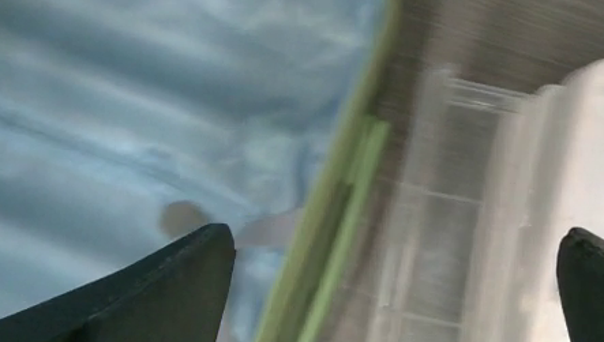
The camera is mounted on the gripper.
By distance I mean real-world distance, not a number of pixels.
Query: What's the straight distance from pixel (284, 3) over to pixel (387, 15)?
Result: 0.135 m
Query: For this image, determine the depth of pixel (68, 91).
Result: 0.485 m
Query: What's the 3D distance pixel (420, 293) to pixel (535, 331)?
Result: 0.221 m
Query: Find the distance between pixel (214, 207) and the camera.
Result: 0.473 m
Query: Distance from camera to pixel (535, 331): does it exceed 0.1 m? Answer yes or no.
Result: Yes
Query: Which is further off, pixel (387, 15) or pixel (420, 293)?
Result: Pixel (420, 293)
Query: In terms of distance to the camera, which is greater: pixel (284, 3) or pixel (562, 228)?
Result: Pixel (284, 3)
